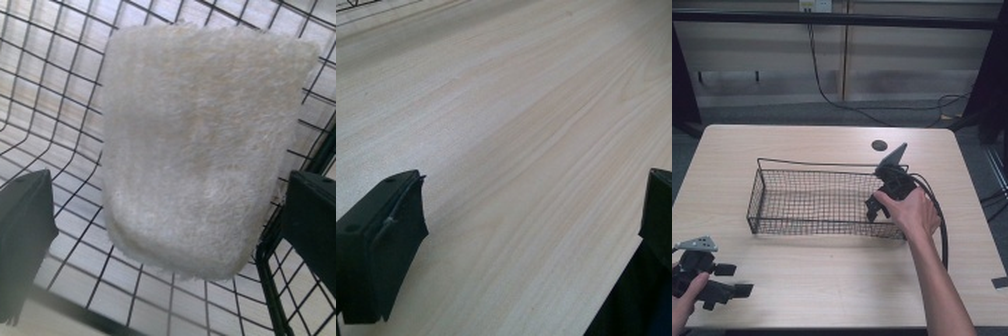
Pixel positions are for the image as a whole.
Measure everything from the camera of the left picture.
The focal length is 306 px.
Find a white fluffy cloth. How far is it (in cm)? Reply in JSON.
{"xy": [202, 147], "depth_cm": 8.3}
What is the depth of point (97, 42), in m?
0.14
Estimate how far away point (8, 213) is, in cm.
7.1
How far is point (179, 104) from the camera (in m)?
0.08
